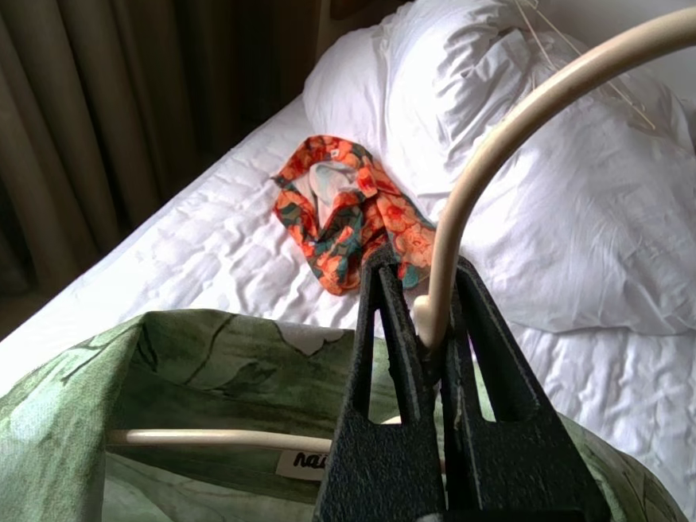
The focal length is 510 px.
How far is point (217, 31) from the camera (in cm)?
175.4
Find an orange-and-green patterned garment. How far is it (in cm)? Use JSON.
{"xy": [348, 210], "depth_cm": 95.2}
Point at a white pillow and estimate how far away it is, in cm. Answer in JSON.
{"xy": [587, 218], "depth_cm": 88.3}
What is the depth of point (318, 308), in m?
0.945
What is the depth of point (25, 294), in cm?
153.0
